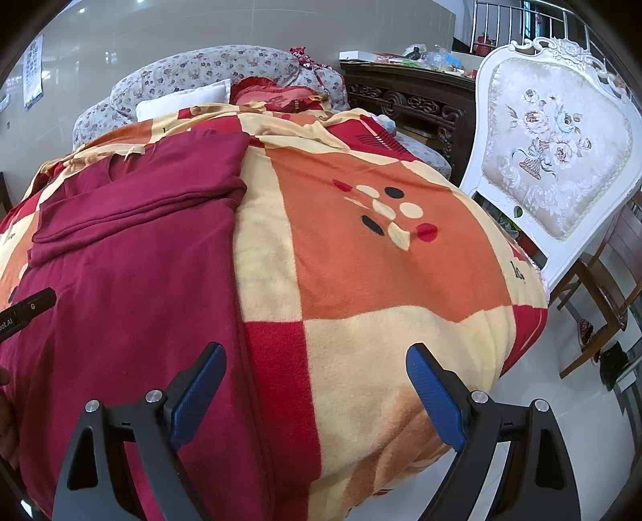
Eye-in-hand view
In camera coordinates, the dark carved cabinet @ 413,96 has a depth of 78.9 centimetres.
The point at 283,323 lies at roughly 15.7 centimetres from the camera.
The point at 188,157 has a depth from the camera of 28.3 centimetres.
